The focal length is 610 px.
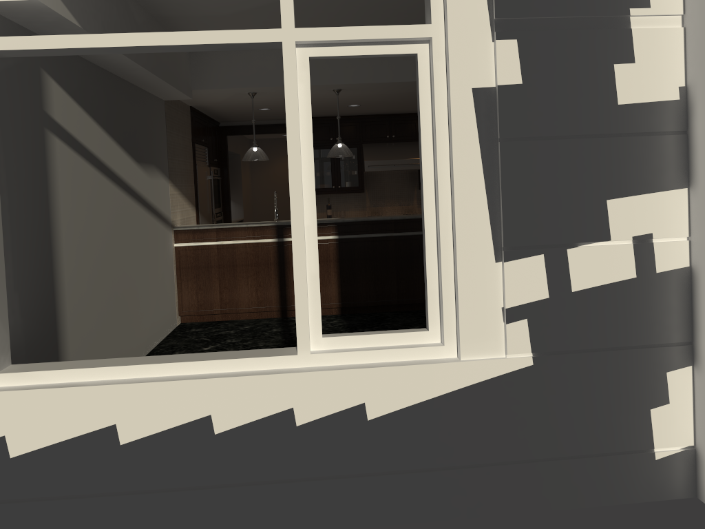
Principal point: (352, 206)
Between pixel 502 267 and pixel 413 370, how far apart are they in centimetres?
67

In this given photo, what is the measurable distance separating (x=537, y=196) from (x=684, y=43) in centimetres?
107

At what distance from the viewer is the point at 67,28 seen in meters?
3.64

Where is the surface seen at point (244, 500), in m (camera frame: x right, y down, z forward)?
(-0.52, 1.42, 2.94)

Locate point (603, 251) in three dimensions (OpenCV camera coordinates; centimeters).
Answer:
(125, 22, 303)

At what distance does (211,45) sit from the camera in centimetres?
296

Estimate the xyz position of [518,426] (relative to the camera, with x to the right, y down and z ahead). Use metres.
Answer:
(0.82, 1.09, 3.02)

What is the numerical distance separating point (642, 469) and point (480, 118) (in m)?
1.96

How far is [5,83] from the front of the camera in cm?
333

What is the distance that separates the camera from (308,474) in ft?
9.69

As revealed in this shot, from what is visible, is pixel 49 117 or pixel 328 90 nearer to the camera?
pixel 49 117

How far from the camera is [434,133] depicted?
305 centimetres

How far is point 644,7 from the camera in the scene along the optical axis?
3008 mm

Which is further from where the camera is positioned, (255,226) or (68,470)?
(255,226)

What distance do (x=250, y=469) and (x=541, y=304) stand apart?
1.63 meters

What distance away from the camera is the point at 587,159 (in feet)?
9.86

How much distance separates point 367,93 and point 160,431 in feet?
17.5

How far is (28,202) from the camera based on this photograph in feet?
11.6

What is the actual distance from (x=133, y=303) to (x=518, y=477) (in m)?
3.59

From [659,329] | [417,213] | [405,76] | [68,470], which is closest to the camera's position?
[68,470]

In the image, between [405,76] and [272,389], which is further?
[405,76]

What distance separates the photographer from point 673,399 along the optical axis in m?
3.09

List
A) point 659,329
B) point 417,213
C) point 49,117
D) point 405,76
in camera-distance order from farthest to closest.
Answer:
point 417,213 > point 405,76 > point 49,117 > point 659,329
